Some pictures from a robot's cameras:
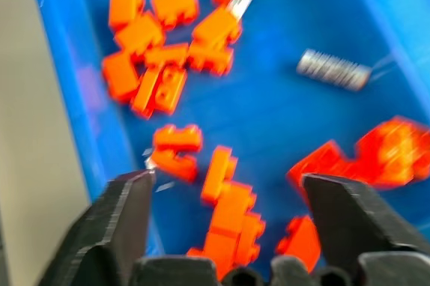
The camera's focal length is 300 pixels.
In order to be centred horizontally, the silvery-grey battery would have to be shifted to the left.
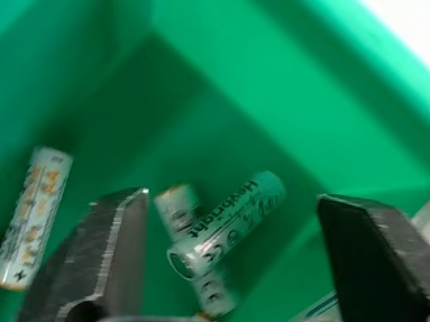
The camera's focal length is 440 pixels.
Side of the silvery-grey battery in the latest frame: left.
